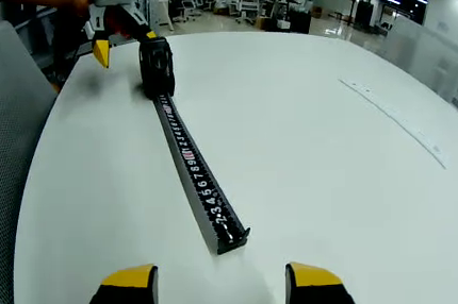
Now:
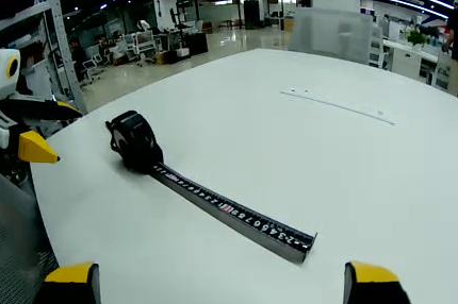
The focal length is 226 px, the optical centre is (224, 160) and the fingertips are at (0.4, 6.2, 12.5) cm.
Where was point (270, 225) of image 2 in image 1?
[213, 193]
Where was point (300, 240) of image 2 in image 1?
[230, 226]
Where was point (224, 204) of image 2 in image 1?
[189, 150]
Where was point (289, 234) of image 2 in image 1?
[224, 213]
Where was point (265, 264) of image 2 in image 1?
[182, 231]
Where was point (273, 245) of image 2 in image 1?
[200, 216]
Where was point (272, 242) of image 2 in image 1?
[200, 213]
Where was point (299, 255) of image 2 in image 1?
[216, 245]
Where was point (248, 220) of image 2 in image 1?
[197, 176]
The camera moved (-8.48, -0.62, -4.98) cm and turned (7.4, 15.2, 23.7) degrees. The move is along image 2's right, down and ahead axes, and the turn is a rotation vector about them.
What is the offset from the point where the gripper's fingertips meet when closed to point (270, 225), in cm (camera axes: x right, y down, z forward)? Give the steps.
Match in image 1: (213, 193)
Lens distortion: small
Corrected for the turn = (213, 193) rotated by (-7.4, -15.2, -23.7) degrees = (173, 240)
Parallax in x = 173 - 270 = -97 px
Pixels from centre = 173 - 224 = -51 px
Depth = (focal length * move right - pixels from centre * move ahead) / parallax = (226 * (-8.48) - (-51) * (-4.98)) / (-97) = (-1916.48 - 253.98) / (-97) = -2170.46 / (-97) = 22.4 cm
Right of the camera ≈ 4.7 cm
Down from the camera ≈ 6.8 cm
From the fingertips = (right, down, depth) - fingertips = (4.7, 6.8, 22.4) - (0.4, 6.2, 12.5) = (4.3, 0.6, 9.9) cm
Is that point where the fingertips would close? no
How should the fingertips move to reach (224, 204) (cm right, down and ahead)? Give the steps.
Match in image 1: (189, 150)
Lens distortion: small
Corrected for the turn = (189, 150) rotated by (-7.4, -15.2, -23.7) degrees = (130, 208)
Parallax in x = 130 - 224 = -94 px
Pixels from centre = 130 - 224 = -94 px
Depth = (focal length * move right - pixels from centre * move ahead) / parallax = (226 * (-8.48) - (-94) * (-4.98)) / (-94) = (-1916.48 - 468.12) / (-94) = -2384.6 / (-94) = 25.4 cm
Right of the camera ≈ -0.1 cm
Down from the camera ≈ 5.1 cm
From the fingertips = (right, down, depth) - fingertips = (-0.1, 5.1, 25.4) - (0.4, 6.2, 12.5) = (-0.5, -1.1, 12.9) cm
Is that point where the fingertips would close? no
